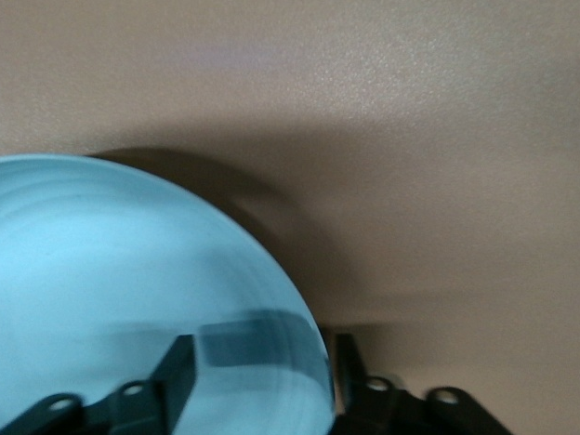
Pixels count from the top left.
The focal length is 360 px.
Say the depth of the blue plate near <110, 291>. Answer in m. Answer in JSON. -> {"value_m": 0.157}
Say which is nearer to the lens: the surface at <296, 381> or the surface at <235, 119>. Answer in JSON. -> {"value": "surface at <235, 119>"}
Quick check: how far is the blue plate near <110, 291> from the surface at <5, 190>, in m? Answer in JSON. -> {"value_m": 0.057}
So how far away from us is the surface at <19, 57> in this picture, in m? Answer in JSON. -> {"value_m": 0.134}
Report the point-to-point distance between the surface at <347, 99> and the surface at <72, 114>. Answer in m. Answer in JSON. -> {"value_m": 0.106}
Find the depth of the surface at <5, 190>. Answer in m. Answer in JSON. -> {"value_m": 0.139}
